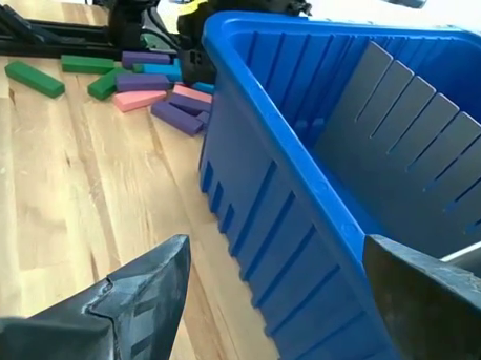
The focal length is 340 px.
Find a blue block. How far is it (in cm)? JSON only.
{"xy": [169, 69], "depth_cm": 54.2}
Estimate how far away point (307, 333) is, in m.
0.280
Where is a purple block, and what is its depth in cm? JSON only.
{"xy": [131, 82], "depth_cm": 49.3}
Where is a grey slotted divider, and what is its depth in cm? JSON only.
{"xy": [435, 178], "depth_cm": 38.9}
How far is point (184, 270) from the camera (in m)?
0.099
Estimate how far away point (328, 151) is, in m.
0.524
